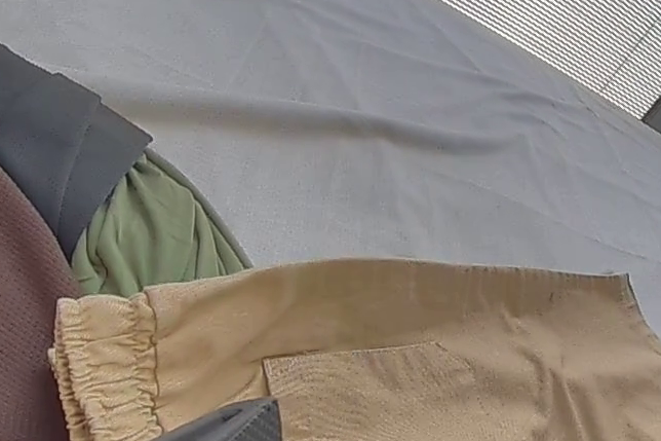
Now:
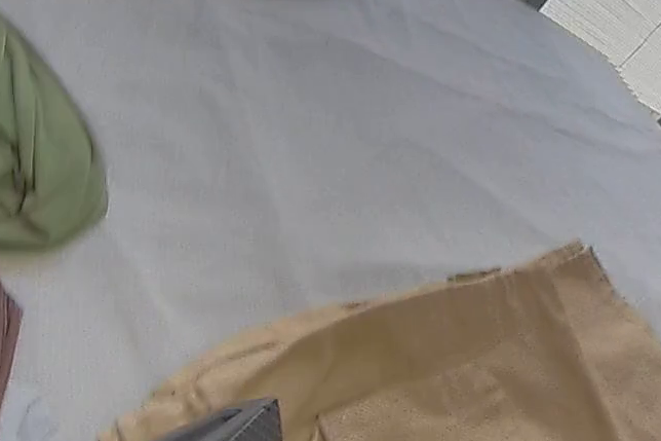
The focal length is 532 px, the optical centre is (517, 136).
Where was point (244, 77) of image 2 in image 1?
[422, 247]
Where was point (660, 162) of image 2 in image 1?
out of view
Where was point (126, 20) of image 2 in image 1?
[308, 185]
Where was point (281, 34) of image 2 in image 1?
[455, 197]
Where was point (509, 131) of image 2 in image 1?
out of view
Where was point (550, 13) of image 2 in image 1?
out of view
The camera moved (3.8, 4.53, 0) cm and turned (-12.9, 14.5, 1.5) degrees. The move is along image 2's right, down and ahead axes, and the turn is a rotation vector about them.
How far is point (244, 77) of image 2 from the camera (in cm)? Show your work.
In image 1: (422, 247)
Lens distortion: too large to triangulate
Estimated depth ~ 38.7 cm
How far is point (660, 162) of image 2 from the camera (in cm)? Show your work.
In image 1: out of view, so can't triangulate
Estimated depth ~ 117.8 cm
